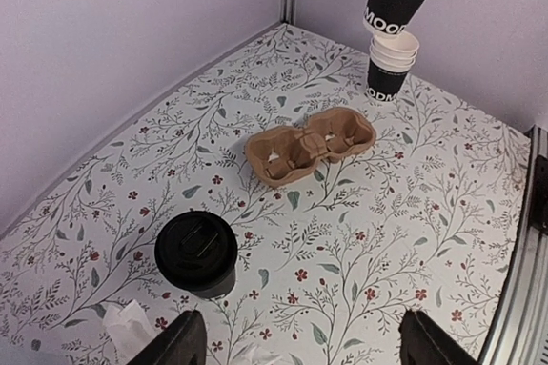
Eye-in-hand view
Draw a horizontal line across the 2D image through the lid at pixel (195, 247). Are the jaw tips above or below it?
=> Below.
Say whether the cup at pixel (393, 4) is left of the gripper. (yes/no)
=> No.
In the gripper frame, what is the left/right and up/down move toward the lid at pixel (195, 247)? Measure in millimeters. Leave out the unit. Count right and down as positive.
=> [-108, 121]
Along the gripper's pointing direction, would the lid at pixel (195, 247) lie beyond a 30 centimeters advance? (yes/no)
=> No.
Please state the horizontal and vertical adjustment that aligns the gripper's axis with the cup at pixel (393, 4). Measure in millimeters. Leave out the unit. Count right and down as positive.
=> [125, -114]
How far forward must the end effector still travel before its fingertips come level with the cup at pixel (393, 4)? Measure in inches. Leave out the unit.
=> 15.7
